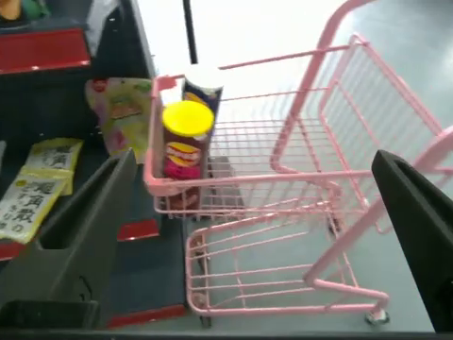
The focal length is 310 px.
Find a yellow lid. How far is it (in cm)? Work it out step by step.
Location: (187, 114)
Edges: (162, 118), (213, 118)
Span in the image = 213 - 162 = 51 px
Actual span ≈ 6.7 cm
Depth = focal length * actual span / span in the image = 310 * 6.7 / 51 = 40.7 cm
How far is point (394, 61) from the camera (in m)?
2.146
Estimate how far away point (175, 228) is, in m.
1.081
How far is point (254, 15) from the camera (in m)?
2.658
